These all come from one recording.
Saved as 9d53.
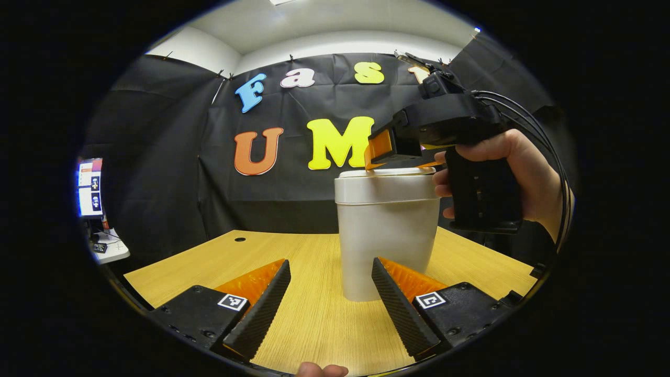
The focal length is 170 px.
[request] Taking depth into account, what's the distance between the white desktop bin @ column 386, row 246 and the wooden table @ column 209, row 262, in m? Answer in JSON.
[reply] {"estimate_m": 0.512}
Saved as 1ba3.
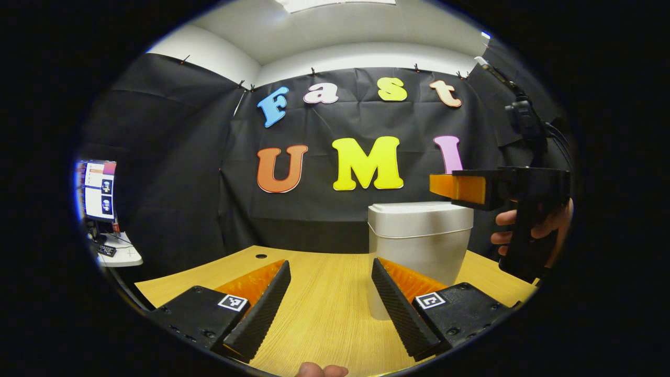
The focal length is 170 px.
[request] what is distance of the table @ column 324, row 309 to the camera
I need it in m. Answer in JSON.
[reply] {"estimate_m": 0.293}
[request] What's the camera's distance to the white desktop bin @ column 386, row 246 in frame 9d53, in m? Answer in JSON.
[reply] {"estimate_m": 0.240}
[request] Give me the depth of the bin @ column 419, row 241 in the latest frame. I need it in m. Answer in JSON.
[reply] {"estimate_m": 0.217}
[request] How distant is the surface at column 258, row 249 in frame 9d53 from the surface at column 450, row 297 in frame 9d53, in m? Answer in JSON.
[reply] {"estimate_m": 0.590}
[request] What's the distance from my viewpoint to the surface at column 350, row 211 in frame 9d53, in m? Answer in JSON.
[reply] {"estimate_m": 0.241}
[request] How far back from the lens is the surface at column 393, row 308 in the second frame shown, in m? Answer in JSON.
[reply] {"estimate_m": 0.081}
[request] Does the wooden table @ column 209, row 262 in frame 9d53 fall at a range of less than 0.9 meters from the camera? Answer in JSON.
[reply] {"estimate": true}
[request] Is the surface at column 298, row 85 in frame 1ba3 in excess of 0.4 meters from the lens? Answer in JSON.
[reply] {"estimate": true}
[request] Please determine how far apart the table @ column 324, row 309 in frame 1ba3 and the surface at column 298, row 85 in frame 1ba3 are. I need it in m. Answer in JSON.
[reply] {"estimate_m": 1.239}
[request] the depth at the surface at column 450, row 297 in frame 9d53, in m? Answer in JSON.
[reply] {"estimate_m": 0.057}
